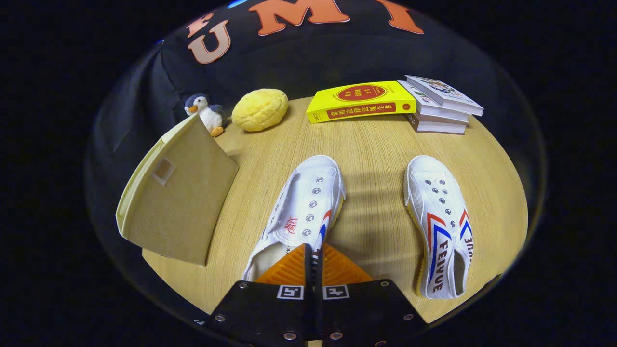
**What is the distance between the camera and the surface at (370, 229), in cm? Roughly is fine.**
19

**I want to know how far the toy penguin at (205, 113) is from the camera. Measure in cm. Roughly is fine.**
44

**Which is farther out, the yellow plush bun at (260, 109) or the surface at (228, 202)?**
yellow plush bun at (260, 109)

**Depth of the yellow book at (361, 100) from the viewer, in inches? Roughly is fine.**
12

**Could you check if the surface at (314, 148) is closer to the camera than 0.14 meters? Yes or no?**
No

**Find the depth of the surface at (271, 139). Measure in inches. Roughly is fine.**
15

